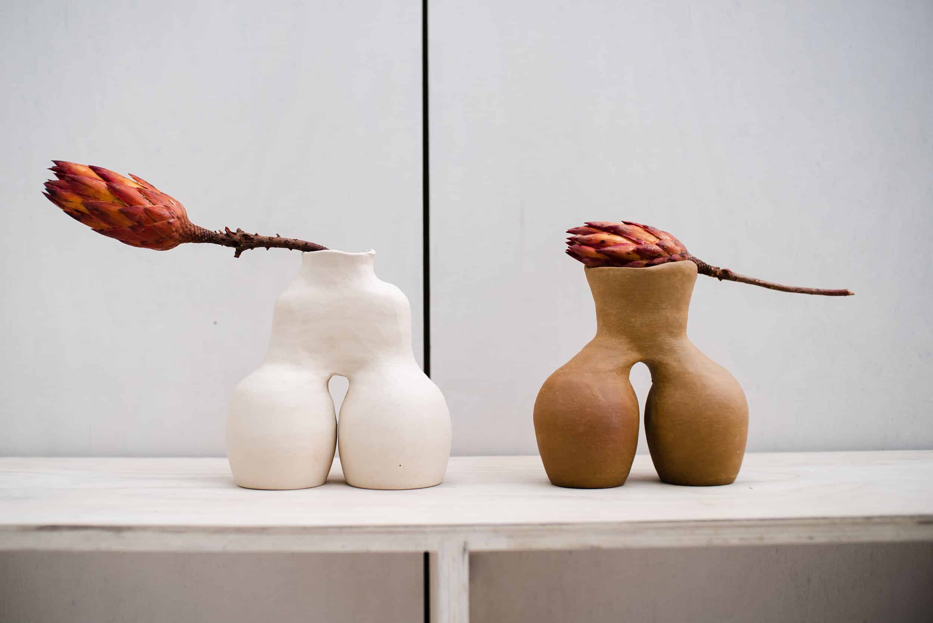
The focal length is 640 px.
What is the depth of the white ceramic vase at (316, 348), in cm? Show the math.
Edge pixels: (353, 252), (353, 486)
True size ≈ 21.7 cm
Apparent size = 486 − 252 = 234 px
Distance = focal length × true size ÷ apparent size = 640 × 21.7 ÷ 234 = 59.4 cm
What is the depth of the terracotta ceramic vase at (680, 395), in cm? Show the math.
Edge pixels: (668, 262), (668, 484)
True size ≈ 20.4 cm
Apparent size = 484 − 262 = 222 px
Distance = focal length × true size ÷ apparent size = 640 × 20.4 ÷ 222 = 58.8 cm
